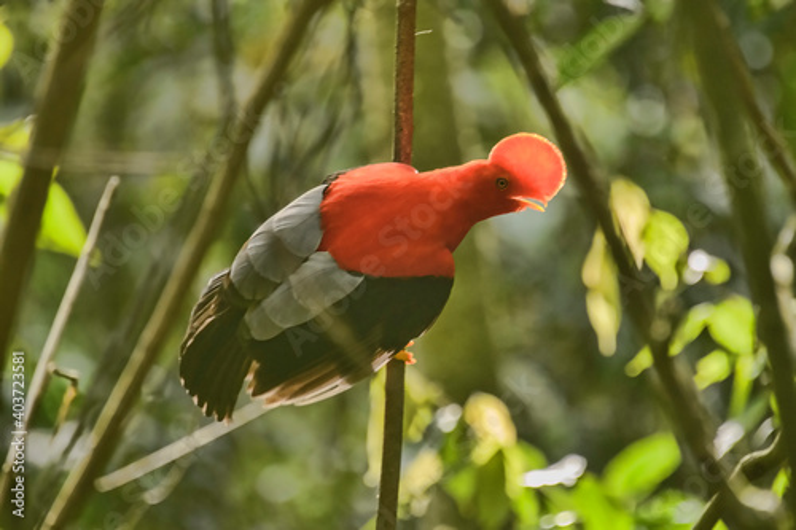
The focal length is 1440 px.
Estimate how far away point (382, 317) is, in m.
0.989
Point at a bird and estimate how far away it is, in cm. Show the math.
Position in the image: (349, 276)
Edge pixels: (187, 387), (550, 142)
Span in pixels = sqrt((550 - 187)**2 + (387 - 142)**2) = 438 px
Physical span ~ 30.0 cm
Depth = focal length * physical span / span in pixels = 1440 * 30.0 / 438 = 98.6 cm
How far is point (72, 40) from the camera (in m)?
0.967
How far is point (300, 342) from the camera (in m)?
0.963
